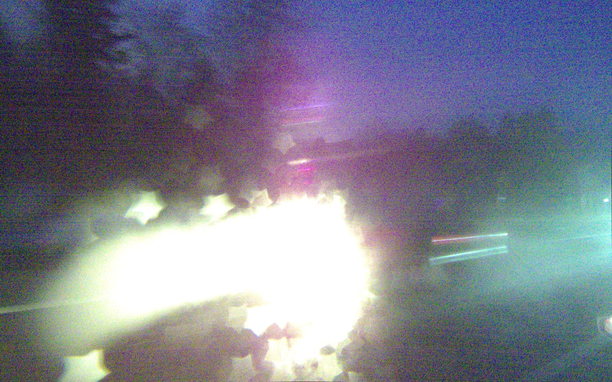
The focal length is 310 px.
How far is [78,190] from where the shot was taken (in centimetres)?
1320

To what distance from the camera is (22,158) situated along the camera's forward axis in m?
12.8

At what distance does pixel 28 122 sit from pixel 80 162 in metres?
2.78

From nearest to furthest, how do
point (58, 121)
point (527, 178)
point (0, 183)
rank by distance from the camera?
point (0, 183)
point (58, 121)
point (527, 178)

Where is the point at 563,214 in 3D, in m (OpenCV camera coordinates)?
(17.66, 1.40, 21.76)

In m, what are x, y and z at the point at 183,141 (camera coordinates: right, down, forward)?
(-6.76, -2.70, 16.95)

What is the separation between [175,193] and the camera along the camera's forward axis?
50.5 feet

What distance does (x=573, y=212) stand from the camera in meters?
22.7

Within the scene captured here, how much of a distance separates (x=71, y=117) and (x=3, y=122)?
245 cm

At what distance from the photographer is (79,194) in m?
12.4

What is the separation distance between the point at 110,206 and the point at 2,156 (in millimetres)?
4020

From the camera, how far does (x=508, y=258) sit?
5009 millimetres

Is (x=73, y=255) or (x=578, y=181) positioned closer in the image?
(x=73, y=255)

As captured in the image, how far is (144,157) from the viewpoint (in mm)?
15089

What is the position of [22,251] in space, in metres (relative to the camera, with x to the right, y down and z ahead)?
(-6.62, 1.29, 7.26)

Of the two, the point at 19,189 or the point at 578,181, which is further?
the point at 578,181

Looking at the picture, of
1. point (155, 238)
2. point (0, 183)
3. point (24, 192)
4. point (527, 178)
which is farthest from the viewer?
point (527, 178)

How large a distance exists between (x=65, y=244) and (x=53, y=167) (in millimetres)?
5841

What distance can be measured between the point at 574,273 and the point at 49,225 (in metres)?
14.6

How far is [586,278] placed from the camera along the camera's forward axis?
18.1ft

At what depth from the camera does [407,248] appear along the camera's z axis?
3703 millimetres

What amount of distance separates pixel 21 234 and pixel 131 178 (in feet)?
18.6

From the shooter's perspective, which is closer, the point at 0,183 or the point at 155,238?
the point at 155,238
